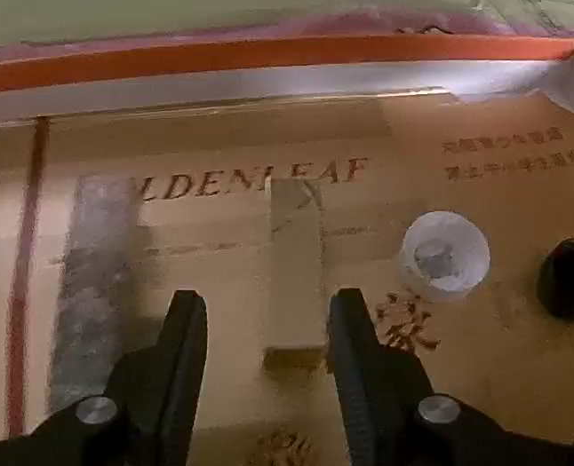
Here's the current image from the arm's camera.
**Range to the spot at (288, 248)?
A) 82 mm
B) 341 mm
C) 167 mm
D) 40 mm**
C

**Range to the gold rectangular box @ (297, 269)?
A) 343 mm
B) 720 mm
C) 164 mm
D) 78 mm**
C

**Range to the white round cap @ (443, 253)?
A) 179 mm
B) 320 mm**
A

**Range to the orange-rimmed tray @ (261, 51)?
A) 209 mm
B) 76 mm
C) 126 mm**
A

**Range to the spot at (272, 71)?
A) 217 mm
B) 403 mm**
A

**Range to the spot at (69, 163)?
A) 104 mm
B) 202 mm**
B

